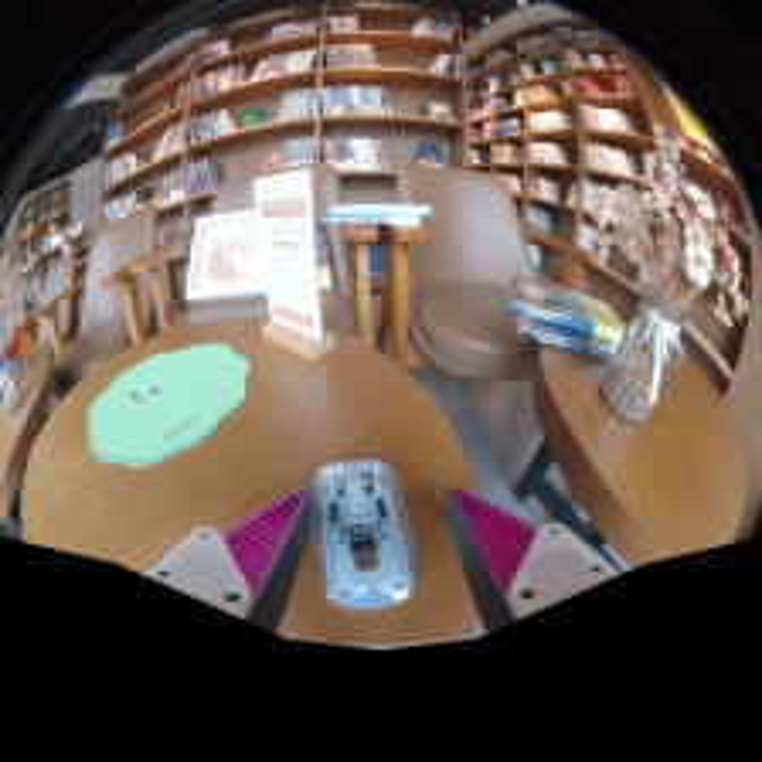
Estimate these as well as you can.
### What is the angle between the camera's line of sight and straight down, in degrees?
52

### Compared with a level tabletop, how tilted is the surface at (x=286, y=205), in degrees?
89

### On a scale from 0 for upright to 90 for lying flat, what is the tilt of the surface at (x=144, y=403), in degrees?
90

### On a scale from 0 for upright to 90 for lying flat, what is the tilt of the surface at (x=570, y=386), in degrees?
90

